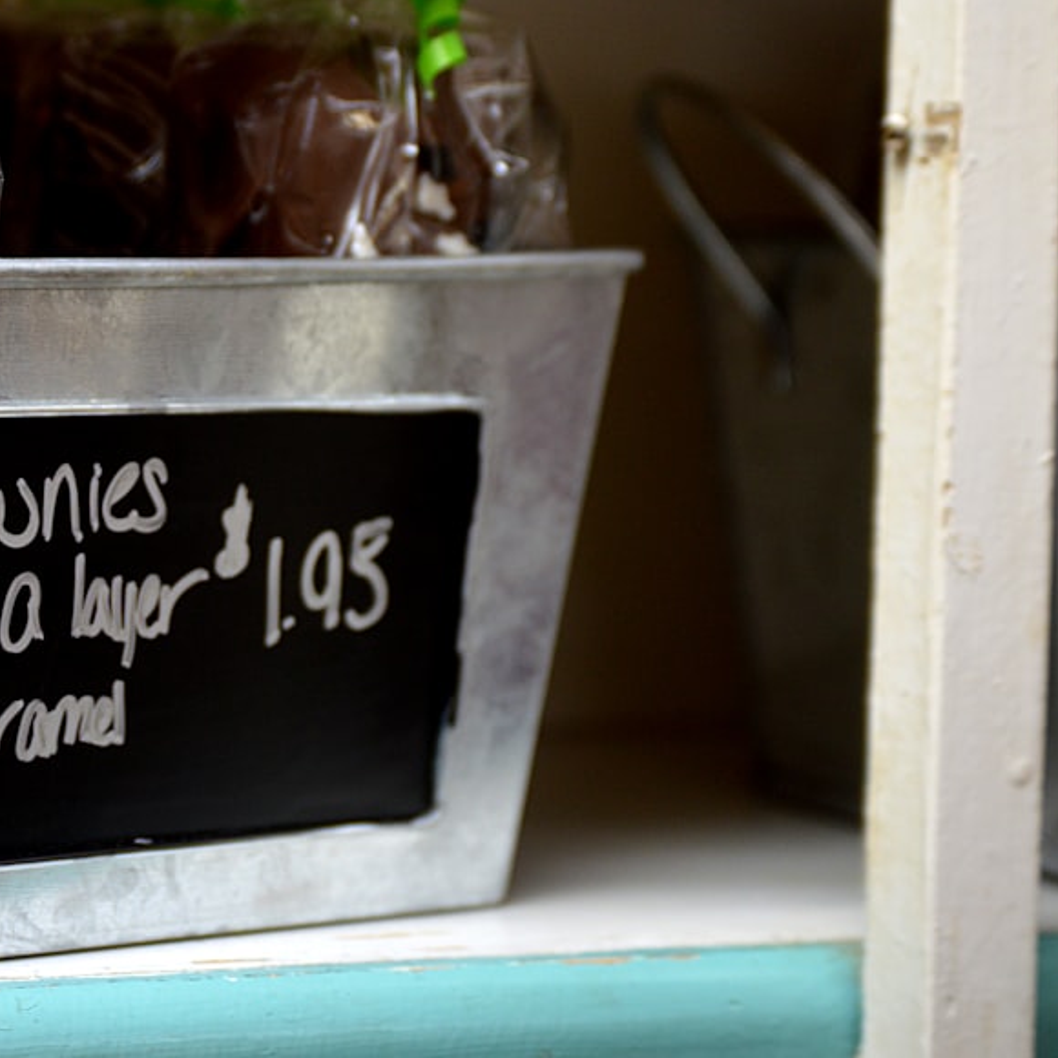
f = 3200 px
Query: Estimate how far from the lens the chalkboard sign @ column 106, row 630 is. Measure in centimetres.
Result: 61.4 cm
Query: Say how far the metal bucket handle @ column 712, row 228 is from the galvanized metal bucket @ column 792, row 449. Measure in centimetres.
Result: 6.0 cm
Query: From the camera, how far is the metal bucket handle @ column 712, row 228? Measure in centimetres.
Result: 75.3 cm
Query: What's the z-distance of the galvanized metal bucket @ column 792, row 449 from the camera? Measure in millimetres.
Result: 772 mm
